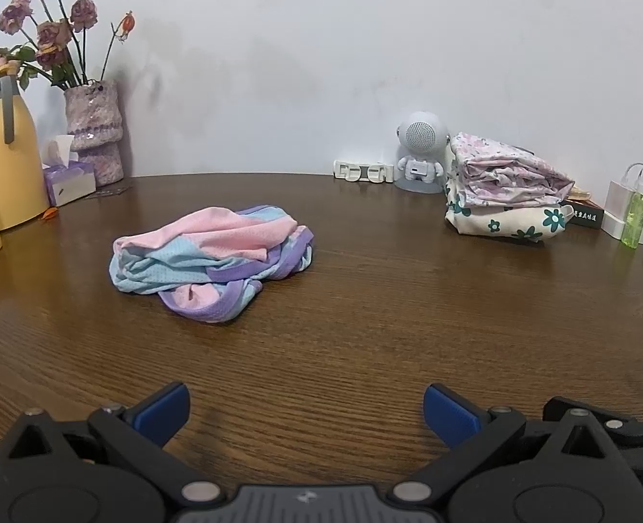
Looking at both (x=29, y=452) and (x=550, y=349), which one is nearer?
(x=29, y=452)

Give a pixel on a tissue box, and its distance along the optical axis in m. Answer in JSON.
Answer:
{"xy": [69, 179], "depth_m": 0.571}

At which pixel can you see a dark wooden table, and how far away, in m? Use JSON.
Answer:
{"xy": [357, 300], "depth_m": 0.269}

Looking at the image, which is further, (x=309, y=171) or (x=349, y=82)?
(x=309, y=171)

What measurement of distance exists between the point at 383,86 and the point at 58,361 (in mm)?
610

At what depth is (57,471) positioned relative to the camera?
4.7 cm

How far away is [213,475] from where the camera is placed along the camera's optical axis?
0.135 m

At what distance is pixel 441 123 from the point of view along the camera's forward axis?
53.1 centimetres

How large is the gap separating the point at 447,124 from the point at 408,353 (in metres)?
0.498

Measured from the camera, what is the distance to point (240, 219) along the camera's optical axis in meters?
0.295

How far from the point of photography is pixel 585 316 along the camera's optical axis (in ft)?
0.825

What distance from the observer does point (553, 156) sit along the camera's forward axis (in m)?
0.540

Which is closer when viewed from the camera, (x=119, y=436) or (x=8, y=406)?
(x=119, y=436)

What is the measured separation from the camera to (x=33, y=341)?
8.30 inches

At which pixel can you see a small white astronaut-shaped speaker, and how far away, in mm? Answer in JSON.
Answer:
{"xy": [422, 155], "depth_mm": 554}

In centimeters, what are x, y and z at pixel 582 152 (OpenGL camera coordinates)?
(48.3, 21.8, -51.6)

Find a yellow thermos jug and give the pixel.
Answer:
[6, 160]

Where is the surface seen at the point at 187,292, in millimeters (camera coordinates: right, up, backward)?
(-101, -22, -256)

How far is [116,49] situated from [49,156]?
0.297 metres

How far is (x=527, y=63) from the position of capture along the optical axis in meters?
0.485

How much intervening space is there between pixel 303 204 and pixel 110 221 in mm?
283
